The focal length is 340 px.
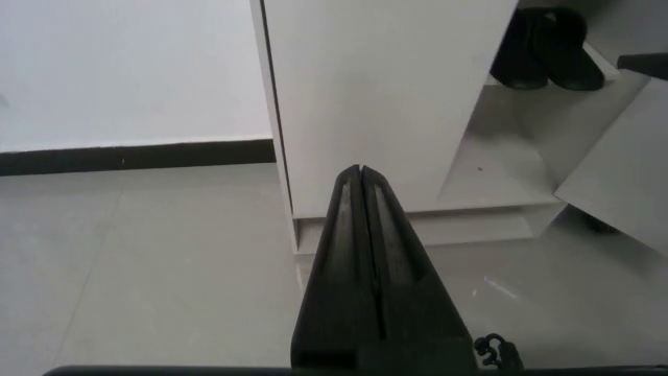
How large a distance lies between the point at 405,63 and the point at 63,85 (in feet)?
2.301

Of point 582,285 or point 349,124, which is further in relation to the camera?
point 582,285

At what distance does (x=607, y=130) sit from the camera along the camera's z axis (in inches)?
20.71

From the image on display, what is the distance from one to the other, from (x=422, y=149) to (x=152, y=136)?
62.9cm

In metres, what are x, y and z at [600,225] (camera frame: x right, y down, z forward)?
(0.641, 0.075, 0.791)

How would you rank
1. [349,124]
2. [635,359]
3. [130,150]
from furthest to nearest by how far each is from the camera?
[130,150] → [635,359] → [349,124]

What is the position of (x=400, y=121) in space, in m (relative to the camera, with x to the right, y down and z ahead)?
(0.097, -0.101, 0.475)

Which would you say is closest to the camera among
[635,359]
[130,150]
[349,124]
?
[349,124]

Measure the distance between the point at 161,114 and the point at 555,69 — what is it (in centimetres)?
76.6

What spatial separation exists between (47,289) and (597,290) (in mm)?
1164

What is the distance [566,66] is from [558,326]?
0.508 meters

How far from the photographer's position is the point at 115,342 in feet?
2.081

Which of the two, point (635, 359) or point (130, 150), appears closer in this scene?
point (635, 359)

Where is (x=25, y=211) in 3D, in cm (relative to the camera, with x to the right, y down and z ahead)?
(-71.7, 4.2, 78.5)

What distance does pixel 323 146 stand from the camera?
19.51 inches

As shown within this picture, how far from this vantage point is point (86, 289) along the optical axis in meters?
0.689

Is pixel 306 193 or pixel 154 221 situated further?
pixel 154 221

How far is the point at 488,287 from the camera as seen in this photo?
0.723m

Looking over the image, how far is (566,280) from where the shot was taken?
735mm

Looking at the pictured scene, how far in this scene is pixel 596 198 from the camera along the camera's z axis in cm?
59.6

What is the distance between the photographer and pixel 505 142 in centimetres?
73.6

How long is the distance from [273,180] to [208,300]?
0.316m

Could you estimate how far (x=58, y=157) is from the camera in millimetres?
803
